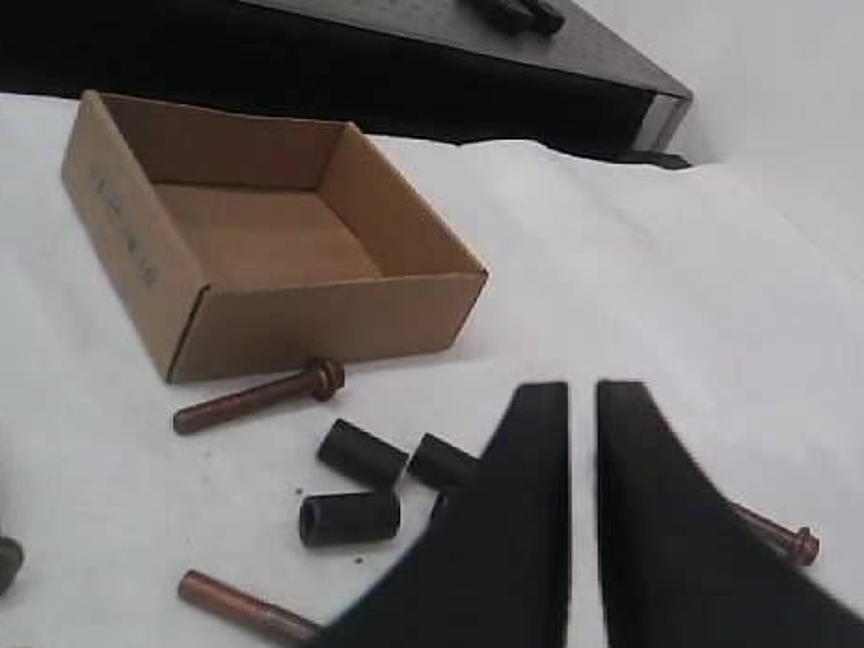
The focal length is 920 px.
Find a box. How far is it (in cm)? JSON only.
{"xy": [179, 332], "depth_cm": 36.1}
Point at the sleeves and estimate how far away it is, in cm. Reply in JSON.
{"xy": [360, 451], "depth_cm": 36.6}
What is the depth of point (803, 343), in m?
0.699
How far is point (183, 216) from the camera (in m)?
0.470
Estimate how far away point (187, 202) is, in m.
0.482
